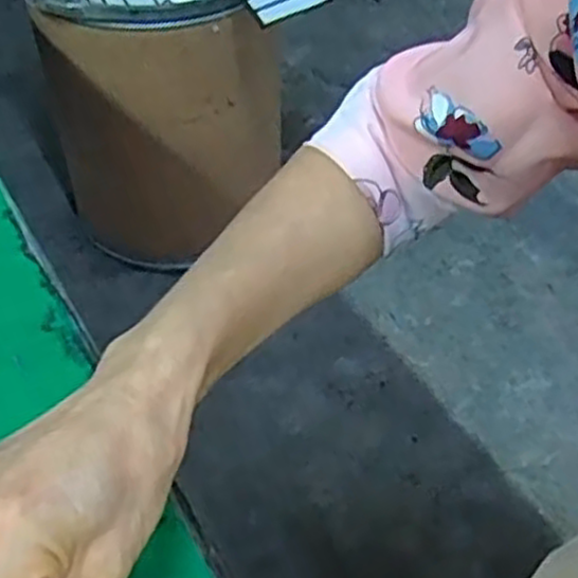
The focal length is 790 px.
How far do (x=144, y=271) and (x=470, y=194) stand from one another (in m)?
1.096

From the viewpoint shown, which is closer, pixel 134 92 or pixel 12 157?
pixel 134 92

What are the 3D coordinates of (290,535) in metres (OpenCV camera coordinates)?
(0.003, 0.326, 1.061)

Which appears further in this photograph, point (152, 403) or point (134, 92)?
point (134, 92)

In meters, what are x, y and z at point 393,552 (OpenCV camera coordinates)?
(0.139, 0.349, 1.057)

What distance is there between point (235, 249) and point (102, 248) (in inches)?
44.22

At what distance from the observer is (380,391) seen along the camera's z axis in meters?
1.213

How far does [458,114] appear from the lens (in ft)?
1.061

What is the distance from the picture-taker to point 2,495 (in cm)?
23.1

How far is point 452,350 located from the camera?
1.268 meters

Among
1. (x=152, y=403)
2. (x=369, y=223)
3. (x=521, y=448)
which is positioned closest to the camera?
(x=152, y=403)

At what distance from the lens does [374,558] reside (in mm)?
1052

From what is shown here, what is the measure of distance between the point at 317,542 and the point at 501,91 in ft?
2.826

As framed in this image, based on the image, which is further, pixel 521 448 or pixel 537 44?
pixel 521 448

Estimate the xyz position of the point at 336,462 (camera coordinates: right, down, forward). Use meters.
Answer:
(0.067, 0.245, 1.126)

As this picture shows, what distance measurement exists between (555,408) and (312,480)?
39.4cm

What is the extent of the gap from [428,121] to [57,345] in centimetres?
22.5

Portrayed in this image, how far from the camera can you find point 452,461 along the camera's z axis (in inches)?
44.70

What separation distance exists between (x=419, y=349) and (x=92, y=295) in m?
0.562

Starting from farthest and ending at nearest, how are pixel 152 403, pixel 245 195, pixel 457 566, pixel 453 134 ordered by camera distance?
pixel 245 195 → pixel 457 566 → pixel 453 134 → pixel 152 403

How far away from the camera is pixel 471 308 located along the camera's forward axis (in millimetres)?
1323

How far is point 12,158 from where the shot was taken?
172.5 centimetres

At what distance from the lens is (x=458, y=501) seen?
109.7 cm
